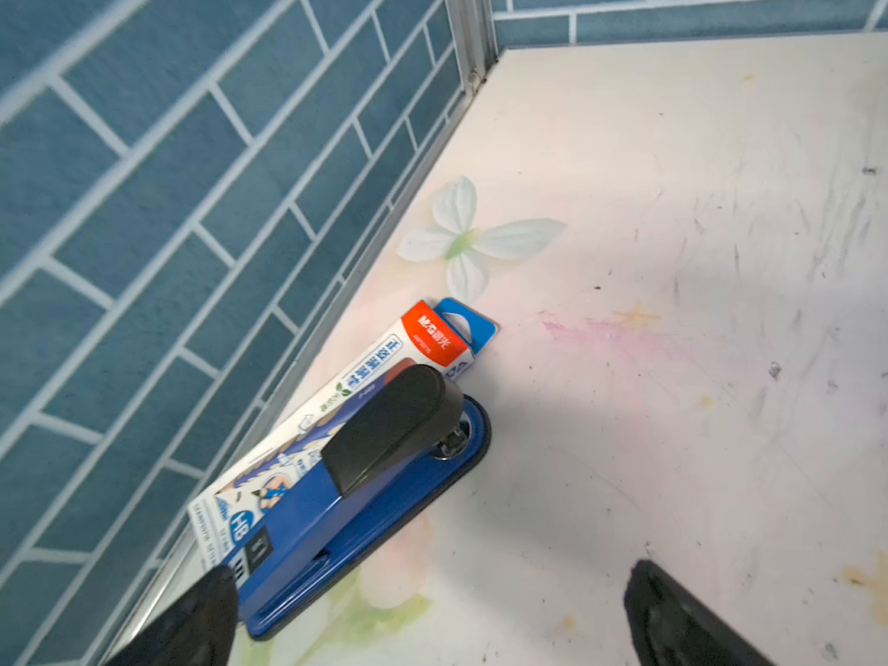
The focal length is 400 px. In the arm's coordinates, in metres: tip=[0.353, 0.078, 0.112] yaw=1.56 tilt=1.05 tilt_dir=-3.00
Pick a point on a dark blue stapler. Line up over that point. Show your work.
Dark blue stapler: at (367, 492)
Spot straight below the gripper: (491, 587)
Gap right in the picture ≈ -0.048 m
Gap up in the picture ≈ 0.033 m
Picture right, in the arm's axes = (cos(yaw), sin(yaw)) = (cos(1.56), sin(1.56)) = (0.011, 1.000)
Picture up, in the arm's axes = (-sin(yaw), cos(yaw)) = (-1.000, 0.011)
Move = gap right · picture right + gap up · picture up = -0.048 · (0.011, 1.000) + 0.033 · (-1.000, 0.011) = (-0.034, -0.048) m
Goal = tip + move = (0.353, 0.078) + (-0.034, -0.048) = (0.319, 0.030) m
Distance to move = √((-0.034)² + (-0.048)²) = 0.059 m
Lined up already (within 0.02 m)? 0.059 ≥ 0.02, so no
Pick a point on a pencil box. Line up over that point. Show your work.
Pencil box: at (367, 380)
Spot straight below the gripper: (491, 587)
Gap right in the picture ≈ -0.066 m
Gap up in the picture ≈ 0.102 m
Picture right, in the arm's axes = (cos(yaw), sin(yaw)) = (cos(1.56), sin(1.56)) = (0.011, 1.000)
Picture up, in the arm's axes = (-sin(yaw), cos(yaw)) = (-1.000, 0.011)
Move = gap right · picture right + gap up · picture up = -0.066 · (0.011, 1.000) + 0.102 · (-1.000, 0.011) = (-0.103, -0.065) m
Goal = tip + move = (0.353, 0.078) + (-0.103, -0.065) = (0.250, 0.013) m
Distance to move = √((-0.103)² + (-0.065)²) = 0.122 m
Lined up already (within 0.02 m)? 0.122 ≥ 0.02, so no
